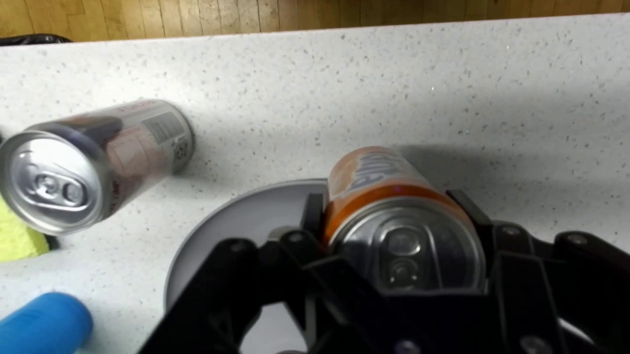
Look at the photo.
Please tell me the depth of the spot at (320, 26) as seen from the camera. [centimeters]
Around 103.7 cm
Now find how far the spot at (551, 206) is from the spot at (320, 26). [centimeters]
Around 90.6 cm
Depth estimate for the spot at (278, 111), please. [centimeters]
Around 26.2 cm
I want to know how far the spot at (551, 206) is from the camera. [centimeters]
Around 27.2 cm
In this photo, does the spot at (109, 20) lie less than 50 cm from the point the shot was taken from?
No
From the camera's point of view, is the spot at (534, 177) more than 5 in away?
Yes
